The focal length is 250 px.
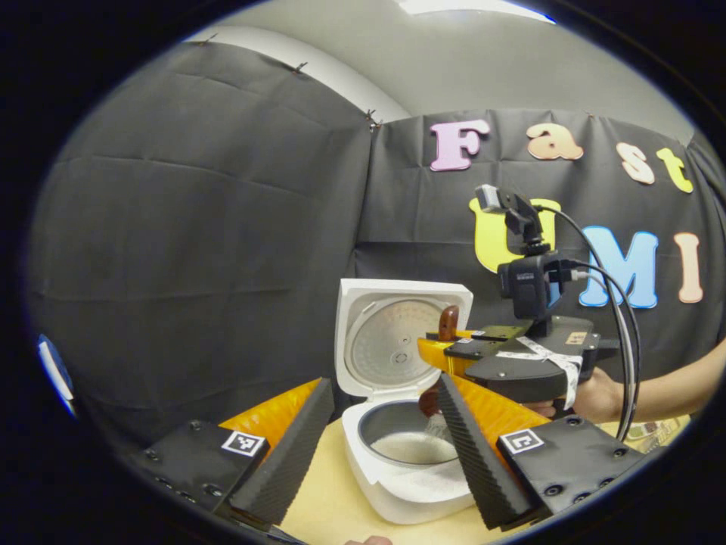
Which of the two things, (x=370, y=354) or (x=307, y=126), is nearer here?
(x=370, y=354)

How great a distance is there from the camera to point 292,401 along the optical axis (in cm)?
11.0

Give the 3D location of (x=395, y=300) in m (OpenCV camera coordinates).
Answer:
(0.051, 0.051, 0.378)

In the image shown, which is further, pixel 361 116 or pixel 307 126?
pixel 361 116

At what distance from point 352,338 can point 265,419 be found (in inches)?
11.49

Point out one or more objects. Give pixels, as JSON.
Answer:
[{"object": "wooden spoon", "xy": [450, 321]}, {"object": "light wooden table", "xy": [324, 511]}, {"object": "white rice cooker", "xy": [402, 492]}, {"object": "forearm", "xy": [676, 390]}]

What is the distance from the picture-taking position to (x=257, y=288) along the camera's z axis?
2.529 ft

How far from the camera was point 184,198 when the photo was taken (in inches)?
21.57

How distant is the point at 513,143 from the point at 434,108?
2.203 metres

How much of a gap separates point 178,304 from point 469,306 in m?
0.769

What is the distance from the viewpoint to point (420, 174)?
1.016 m

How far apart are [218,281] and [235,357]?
29.2 cm

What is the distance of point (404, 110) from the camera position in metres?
2.395

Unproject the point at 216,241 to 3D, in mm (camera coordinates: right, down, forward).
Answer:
(-462, -112, 655)

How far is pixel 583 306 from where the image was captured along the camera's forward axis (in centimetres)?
57.5

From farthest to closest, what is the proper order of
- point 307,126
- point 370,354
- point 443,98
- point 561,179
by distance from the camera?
point 443,98 → point 307,126 → point 561,179 → point 370,354

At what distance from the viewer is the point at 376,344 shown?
1.311ft

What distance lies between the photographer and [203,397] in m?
0.579
